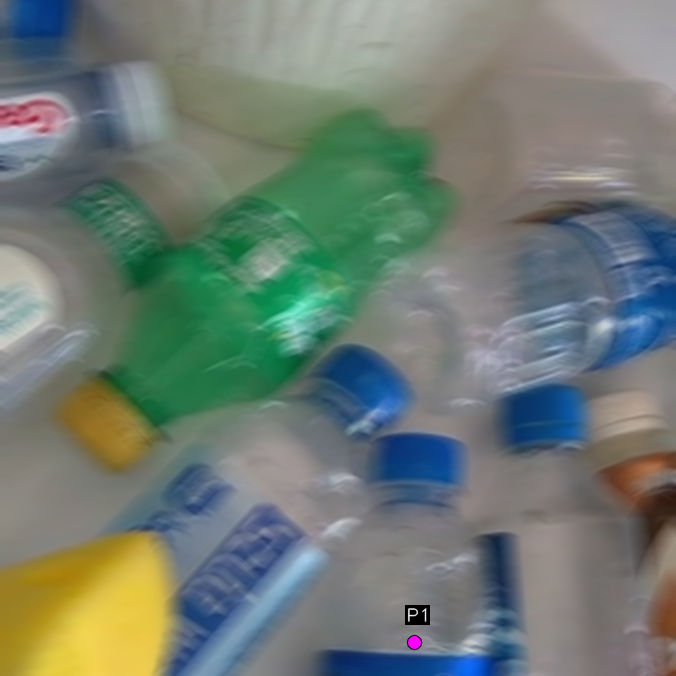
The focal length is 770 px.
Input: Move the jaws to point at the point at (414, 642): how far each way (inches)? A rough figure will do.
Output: Left by 0 inches; down by 5 inches.
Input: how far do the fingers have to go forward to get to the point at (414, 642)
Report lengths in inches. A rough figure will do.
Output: Approximately 4 inches.
